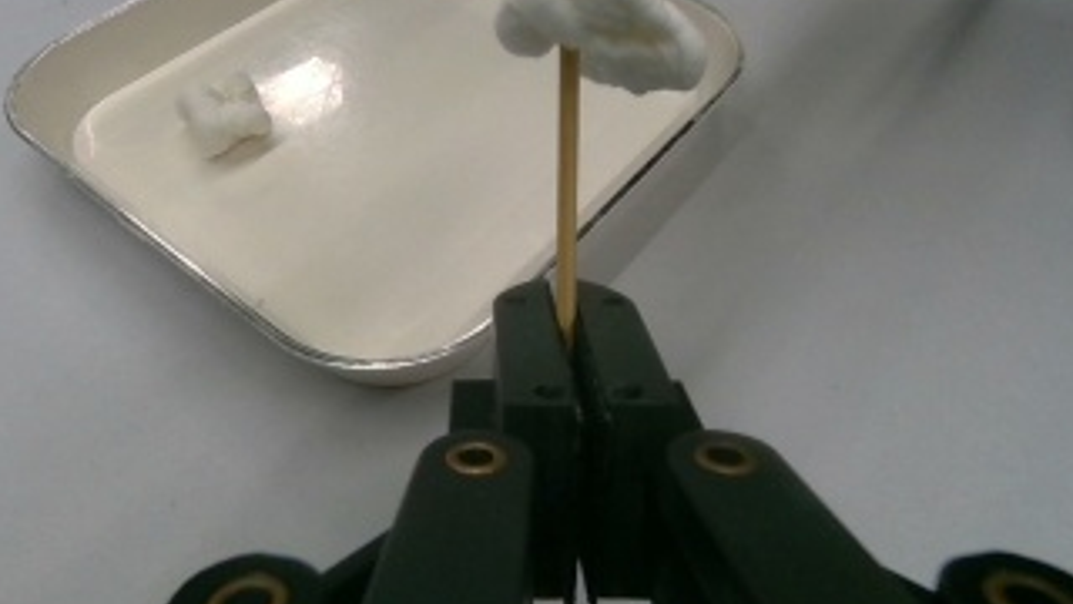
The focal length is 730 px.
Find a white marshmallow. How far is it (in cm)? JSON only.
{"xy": [219, 105], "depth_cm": 18.2}
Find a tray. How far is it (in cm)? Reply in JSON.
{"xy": [360, 223], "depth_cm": 17.5}
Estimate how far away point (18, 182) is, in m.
0.187
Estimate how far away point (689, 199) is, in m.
0.182
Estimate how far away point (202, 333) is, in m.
0.158
